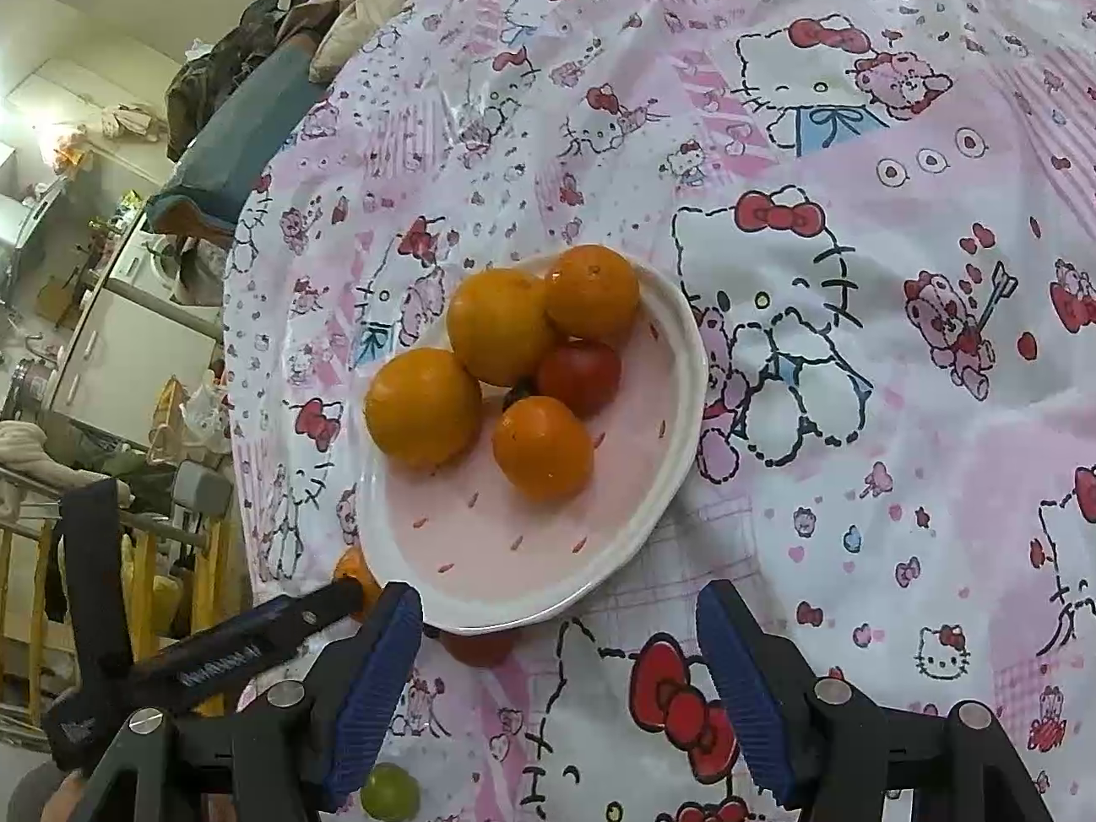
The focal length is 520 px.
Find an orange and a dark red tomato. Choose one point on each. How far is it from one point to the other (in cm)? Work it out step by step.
Orange: at (421, 404), depth ≈ 24.6 cm
Dark red tomato: at (581, 374), depth ≈ 22.7 cm
Difference in the image plane ≈ 7.7 cm
Depth difference = 24.6 − 22.7 = 1.9 cm
Straight-line distance = √(difference in the image plane² + depth difference²) = √(7.7² + 1.9²) = 7.9 cm
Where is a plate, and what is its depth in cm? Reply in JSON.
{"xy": [492, 560], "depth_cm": 23.9}
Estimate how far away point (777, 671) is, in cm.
8.0
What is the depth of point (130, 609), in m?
1.185
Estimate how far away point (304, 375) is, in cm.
37.2
